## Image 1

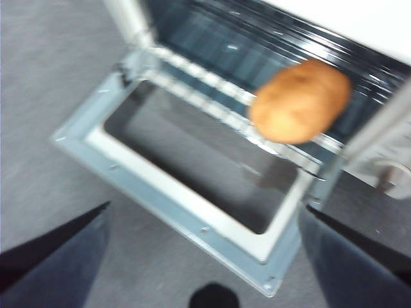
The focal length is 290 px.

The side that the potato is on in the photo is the right.
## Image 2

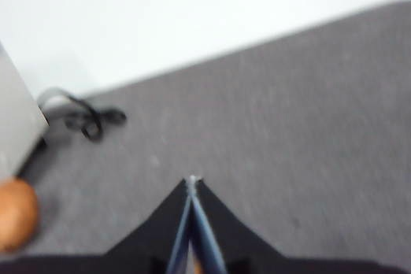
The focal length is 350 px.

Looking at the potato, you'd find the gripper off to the right in this shot.
